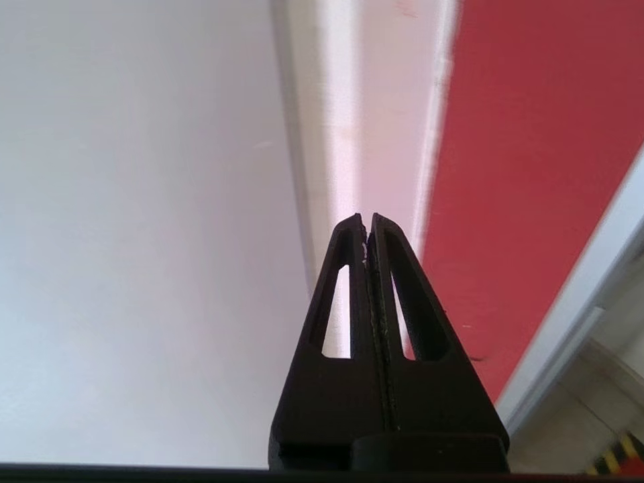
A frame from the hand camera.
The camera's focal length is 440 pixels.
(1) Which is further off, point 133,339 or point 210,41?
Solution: point 133,339
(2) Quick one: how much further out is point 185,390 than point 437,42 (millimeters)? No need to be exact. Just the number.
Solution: 132
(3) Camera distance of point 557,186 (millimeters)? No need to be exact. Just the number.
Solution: 310
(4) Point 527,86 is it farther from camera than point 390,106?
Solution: nope
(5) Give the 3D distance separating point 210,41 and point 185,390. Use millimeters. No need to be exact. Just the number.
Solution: 356
